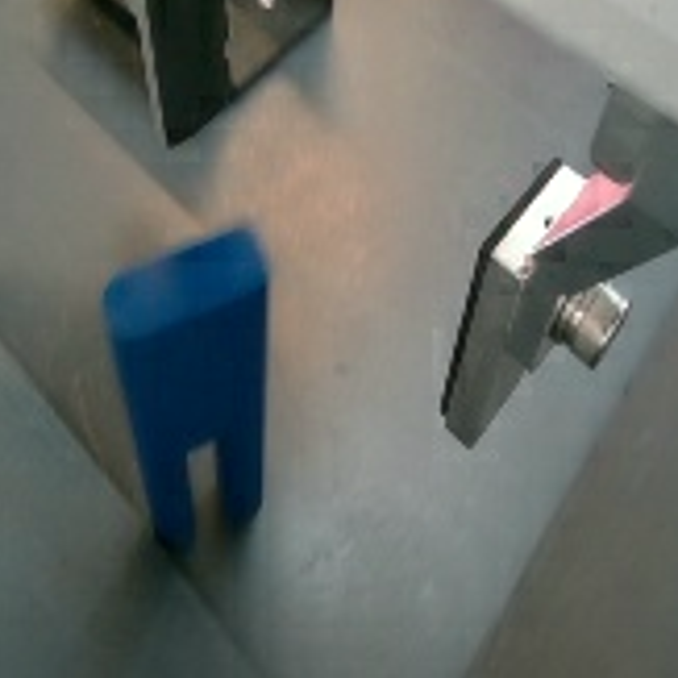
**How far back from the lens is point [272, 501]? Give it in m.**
0.237 m.

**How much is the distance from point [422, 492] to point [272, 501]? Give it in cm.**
5.6 cm.

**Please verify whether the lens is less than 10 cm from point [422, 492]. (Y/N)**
N.

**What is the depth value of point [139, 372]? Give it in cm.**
15.0 cm.

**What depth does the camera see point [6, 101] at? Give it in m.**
0.312 m.

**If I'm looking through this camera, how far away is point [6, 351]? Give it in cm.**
23.7 cm.

